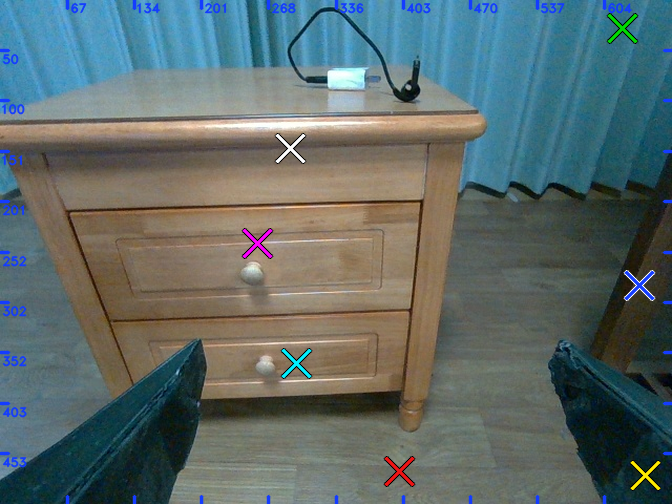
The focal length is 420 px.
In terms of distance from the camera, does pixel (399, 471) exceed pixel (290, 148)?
yes
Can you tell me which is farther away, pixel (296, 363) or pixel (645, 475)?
pixel (296, 363)
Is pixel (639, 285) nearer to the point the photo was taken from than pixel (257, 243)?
no
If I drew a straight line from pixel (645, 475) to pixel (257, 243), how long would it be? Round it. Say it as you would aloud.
forty-three centimetres
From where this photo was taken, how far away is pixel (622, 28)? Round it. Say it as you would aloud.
one hundred twenty-three centimetres
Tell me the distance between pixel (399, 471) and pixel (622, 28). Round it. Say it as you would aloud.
one hundred thirty-nine centimetres
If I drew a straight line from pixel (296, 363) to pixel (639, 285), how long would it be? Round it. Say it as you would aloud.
fifty-one centimetres
